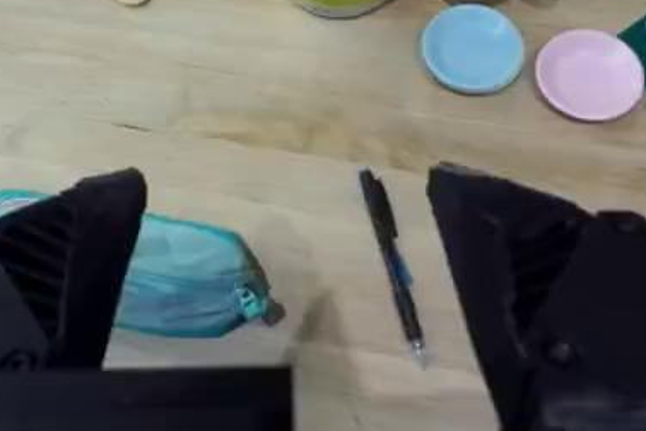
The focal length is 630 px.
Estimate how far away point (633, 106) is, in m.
0.479
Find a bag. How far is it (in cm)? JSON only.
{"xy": [197, 291], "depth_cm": 39.2}
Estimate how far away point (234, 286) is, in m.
0.406
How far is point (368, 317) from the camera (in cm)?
44.5
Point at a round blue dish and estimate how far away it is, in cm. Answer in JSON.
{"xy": [470, 41], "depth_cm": 50.6}
